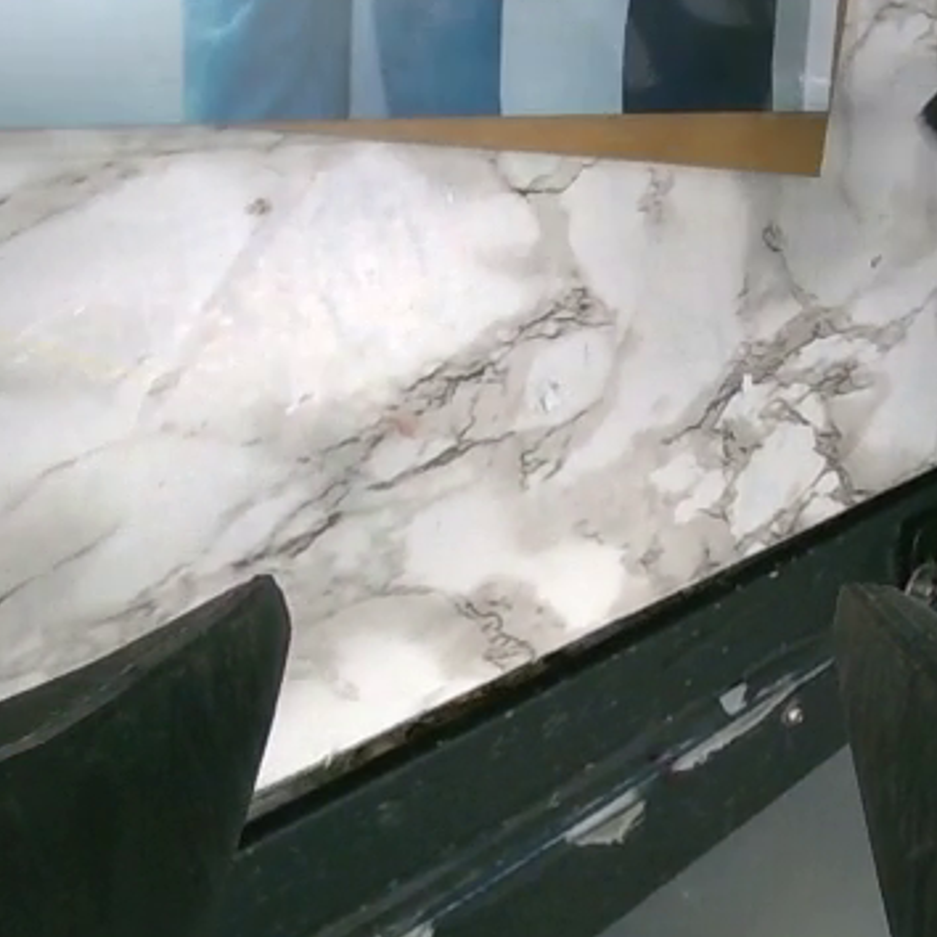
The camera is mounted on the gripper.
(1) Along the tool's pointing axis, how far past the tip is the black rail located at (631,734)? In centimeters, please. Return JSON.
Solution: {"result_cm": 9.4}
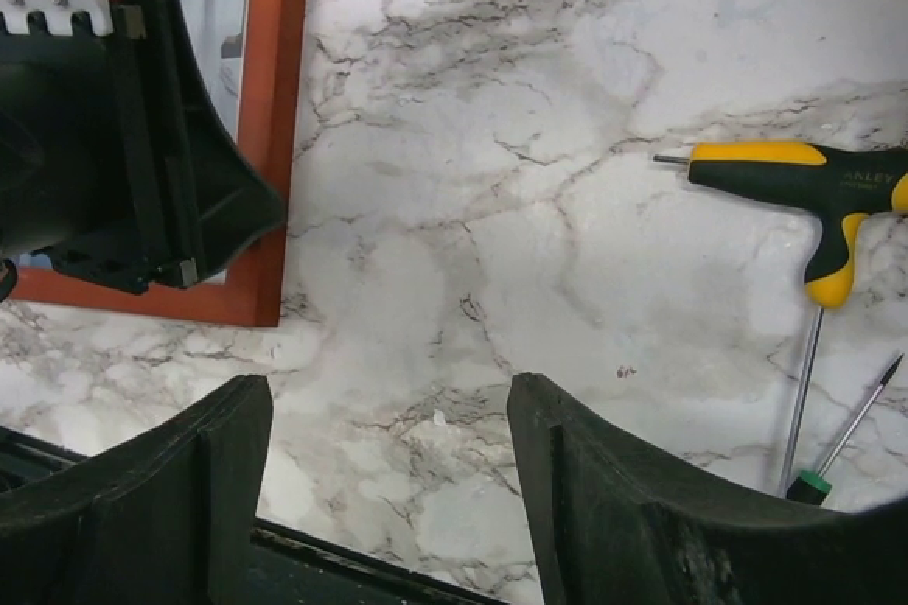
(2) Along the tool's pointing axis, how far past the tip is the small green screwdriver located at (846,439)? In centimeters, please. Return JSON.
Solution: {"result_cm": 1.9}
